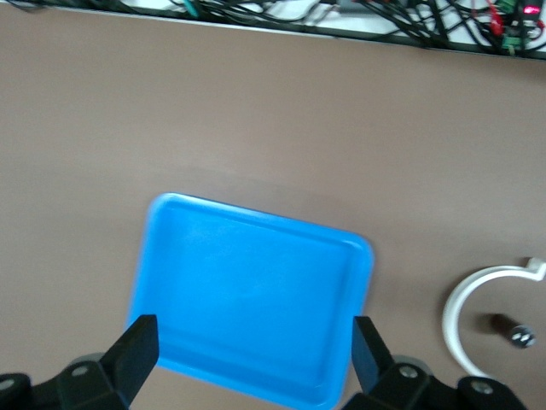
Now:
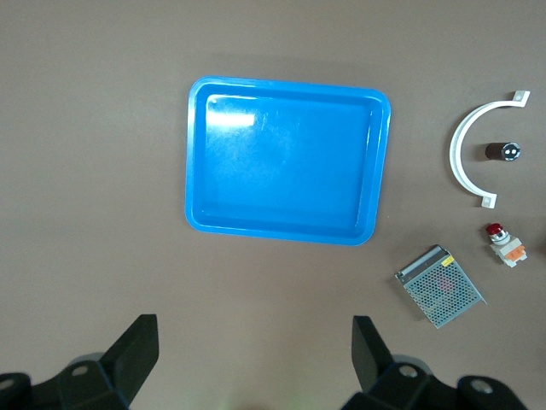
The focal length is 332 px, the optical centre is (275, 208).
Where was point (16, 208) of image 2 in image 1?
out of view
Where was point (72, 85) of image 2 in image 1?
[39, 179]
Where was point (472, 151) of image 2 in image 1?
[472, 319]
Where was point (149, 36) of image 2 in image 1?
[124, 142]
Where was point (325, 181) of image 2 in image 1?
[290, 326]
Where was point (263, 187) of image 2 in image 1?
[218, 320]
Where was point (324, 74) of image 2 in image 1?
[302, 206]
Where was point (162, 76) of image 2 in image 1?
[130, 183]
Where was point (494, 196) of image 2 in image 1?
hidden
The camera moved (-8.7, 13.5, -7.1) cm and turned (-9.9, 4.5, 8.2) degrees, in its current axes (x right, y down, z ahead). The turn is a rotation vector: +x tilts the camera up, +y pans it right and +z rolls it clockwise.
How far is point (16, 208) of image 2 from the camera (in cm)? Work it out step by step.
Same point in image 1: out of view, so can't triangulate
Depth by eye ≈ 61.9 cm
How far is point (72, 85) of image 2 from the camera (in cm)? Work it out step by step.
Same point in image 1: (39, 179)
Lens distortion: small
Without the rotation = (39, 179) rotated by (9.9, -4.5, -8.2) degrees = (-15, 156)
Shift in x = -15 - 72 = -87 px
Pixels from centre = -15 - 275 = -290 px
Depth = (focal length × move right - pixels from centre × move ahead) / shift = (332 × (-8.7) - (-290) × (-7.1)) / (-87) = (-2888.4 - 2059) / (-87) = -4947.4 / (-87) = 56.9 cm
